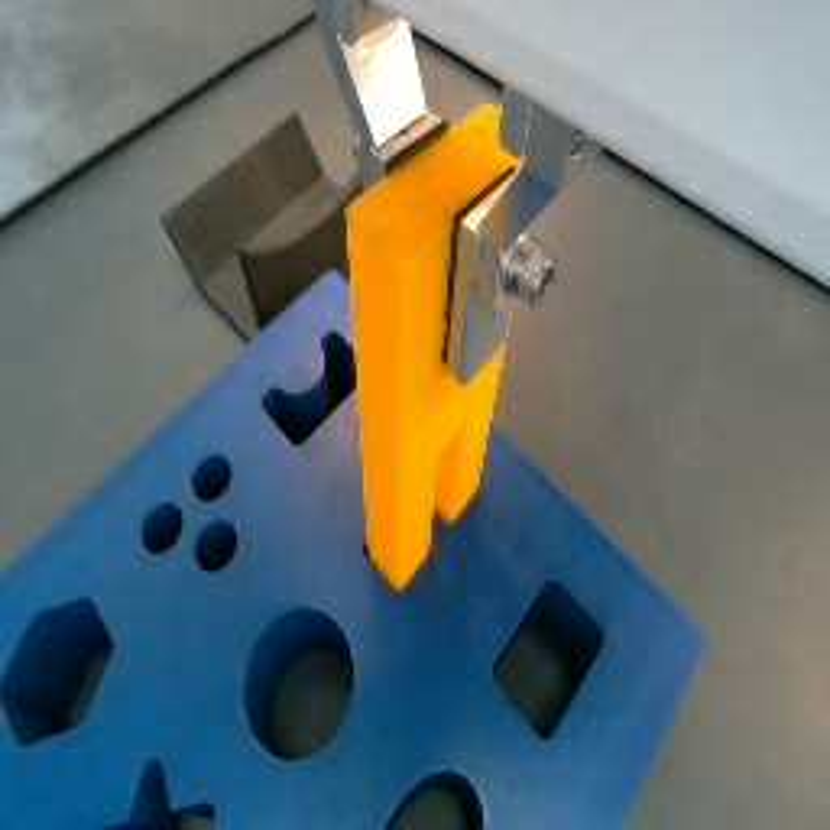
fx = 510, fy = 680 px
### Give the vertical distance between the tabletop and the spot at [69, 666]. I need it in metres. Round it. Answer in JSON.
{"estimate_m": 0.02}

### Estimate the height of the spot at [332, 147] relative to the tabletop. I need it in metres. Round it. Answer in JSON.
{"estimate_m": 0.00}

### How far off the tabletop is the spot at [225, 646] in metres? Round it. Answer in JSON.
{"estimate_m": 0.05}

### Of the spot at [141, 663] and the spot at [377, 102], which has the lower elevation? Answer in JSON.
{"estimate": "spot at [141, 663]"}

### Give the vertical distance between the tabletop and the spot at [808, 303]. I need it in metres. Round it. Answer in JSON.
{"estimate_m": 0.00}

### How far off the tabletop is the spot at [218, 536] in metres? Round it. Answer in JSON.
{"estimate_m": 0.04}

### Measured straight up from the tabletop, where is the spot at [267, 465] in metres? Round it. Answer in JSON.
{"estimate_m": 0.05}

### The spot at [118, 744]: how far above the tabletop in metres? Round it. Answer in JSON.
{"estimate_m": 0.05}

